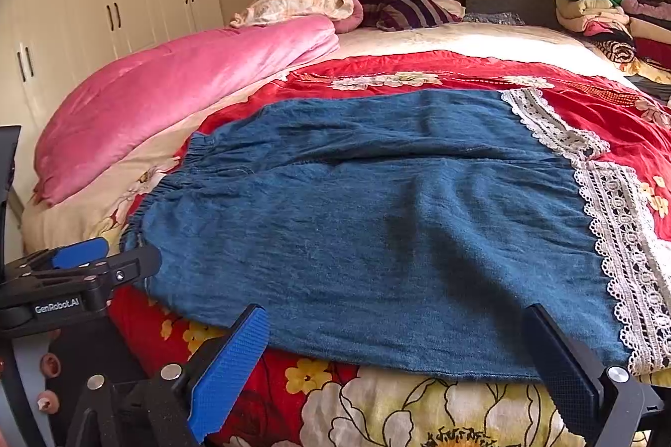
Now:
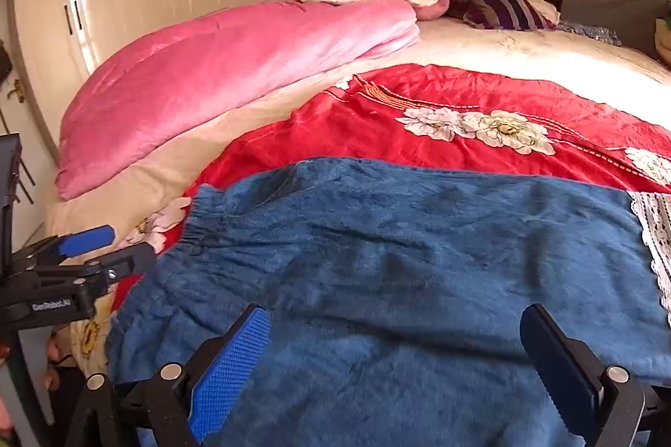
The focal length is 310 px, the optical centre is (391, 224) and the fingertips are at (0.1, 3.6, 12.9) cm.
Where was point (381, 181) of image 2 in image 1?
[320, 105]
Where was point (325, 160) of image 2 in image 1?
[281, 101]
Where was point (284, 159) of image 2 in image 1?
[250, 112]
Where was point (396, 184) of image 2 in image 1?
[330, 105]
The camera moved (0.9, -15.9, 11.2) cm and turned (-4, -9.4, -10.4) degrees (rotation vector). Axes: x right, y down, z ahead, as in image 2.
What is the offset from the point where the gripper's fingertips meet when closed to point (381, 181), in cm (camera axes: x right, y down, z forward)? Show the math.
Match in image 1: (320, 105)
Lens distortion: too large to triangulate
Estimated depth ≈ 27.6 cm
Right of the camera = (x - centre x) · depth / focal length = (381 - 391) · 27.6 / 310 = -0.9 cm
Down from the camera = (y - centre y) · depth / focal length = (181 - 224) · 27.6 / 310 = -3.8 cm
Offset = (right, down, depth) - fingertips = (-0.9, -3.8, 27.6) - (0.1, 3.6, 12.9) = (-1.0, -7.4, 14.7) cm
Between the fingers? no
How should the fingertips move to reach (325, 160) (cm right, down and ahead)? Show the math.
Match in image 1: (281, 101)
Lens distortion: too large to triangulate
Estimated depth ≈ 28.3 cm
Right of the camera ≈ -6.2 cm
Down from the camera ≈ -6.1 cm
Offset = (right, down, depth) - fingertips = (-6.2, -6.1, 28.3) - (0.1, 3.6, 12.9) = (-6.3, -9.7, 15.4) cm
Between the fingers? no
